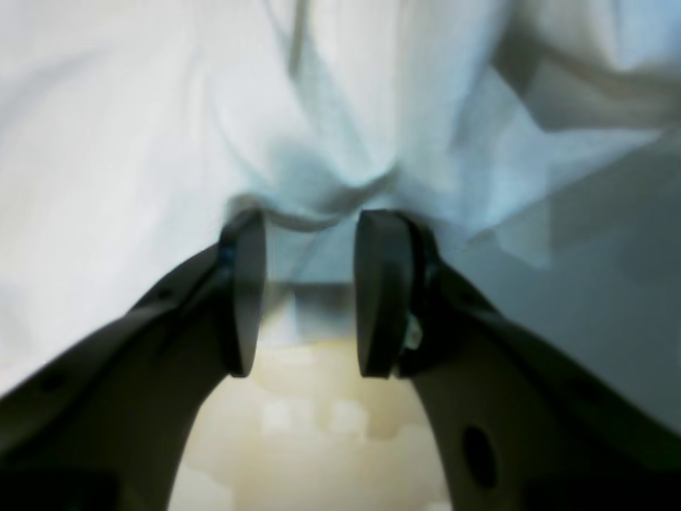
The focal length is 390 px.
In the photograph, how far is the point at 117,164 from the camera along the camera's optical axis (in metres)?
0.133

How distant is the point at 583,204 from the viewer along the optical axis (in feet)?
0.382

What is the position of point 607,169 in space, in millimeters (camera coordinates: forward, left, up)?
(114, -77, 25)

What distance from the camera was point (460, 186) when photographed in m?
0.114

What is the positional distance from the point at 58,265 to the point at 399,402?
0.135m

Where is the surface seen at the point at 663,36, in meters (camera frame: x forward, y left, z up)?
(0.102, -0.083, 0.056)

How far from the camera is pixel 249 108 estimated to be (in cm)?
12.1

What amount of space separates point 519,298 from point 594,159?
0.149 feet

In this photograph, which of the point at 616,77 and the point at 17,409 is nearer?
the point at 17,409

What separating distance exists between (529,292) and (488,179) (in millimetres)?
37

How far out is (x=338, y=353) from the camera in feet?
0.449

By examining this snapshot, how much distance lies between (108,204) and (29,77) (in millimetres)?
52

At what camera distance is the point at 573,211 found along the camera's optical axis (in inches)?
4.61

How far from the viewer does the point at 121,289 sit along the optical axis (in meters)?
0.138

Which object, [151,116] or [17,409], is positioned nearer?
[17,409]

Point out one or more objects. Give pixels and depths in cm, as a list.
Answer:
- t-shirt (76, 177): 13.5 cm

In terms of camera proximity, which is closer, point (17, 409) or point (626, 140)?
point (17, 409)

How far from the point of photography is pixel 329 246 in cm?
12.6
